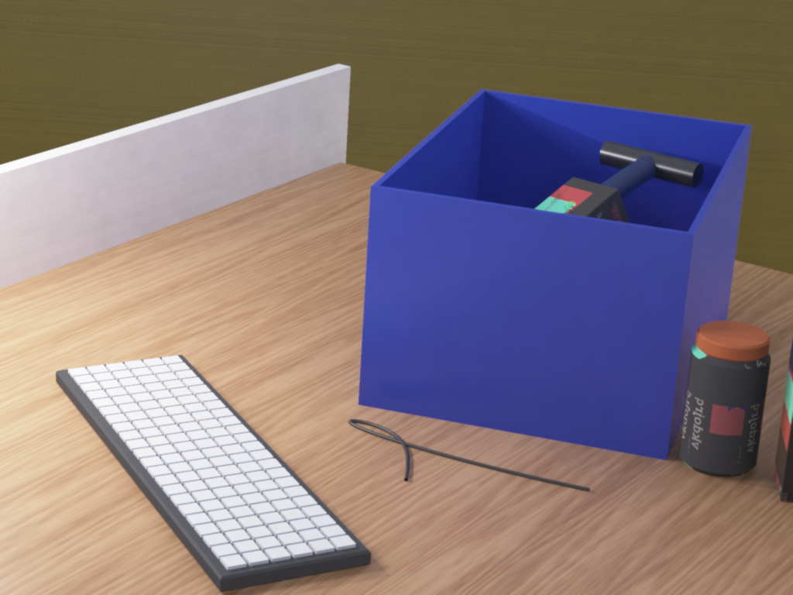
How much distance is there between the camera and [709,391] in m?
1.730

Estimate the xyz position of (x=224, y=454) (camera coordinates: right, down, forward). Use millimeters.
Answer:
(-151, 138, 1704)

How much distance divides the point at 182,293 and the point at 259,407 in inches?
12.28

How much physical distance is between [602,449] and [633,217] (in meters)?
0.412

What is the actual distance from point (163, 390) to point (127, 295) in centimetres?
29.3

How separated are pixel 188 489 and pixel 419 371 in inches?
11.51

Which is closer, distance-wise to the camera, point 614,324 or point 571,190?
point 614,324

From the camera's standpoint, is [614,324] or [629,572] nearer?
[629,572]

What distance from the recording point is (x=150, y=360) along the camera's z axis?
1.891 m

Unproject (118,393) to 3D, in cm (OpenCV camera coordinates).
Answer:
(-26.1, 9.0, 181.3)

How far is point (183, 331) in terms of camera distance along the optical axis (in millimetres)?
2013

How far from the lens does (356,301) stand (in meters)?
2.123

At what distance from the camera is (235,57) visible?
425.3 centimetres

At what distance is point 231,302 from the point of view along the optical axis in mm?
2098

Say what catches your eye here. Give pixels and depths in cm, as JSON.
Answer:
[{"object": "keyboard", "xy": [211, 474], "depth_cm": 166.5}]

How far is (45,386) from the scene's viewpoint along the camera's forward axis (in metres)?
1.860

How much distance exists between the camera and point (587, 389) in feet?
5.861

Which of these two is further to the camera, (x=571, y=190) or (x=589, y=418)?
(x=571, y=190)
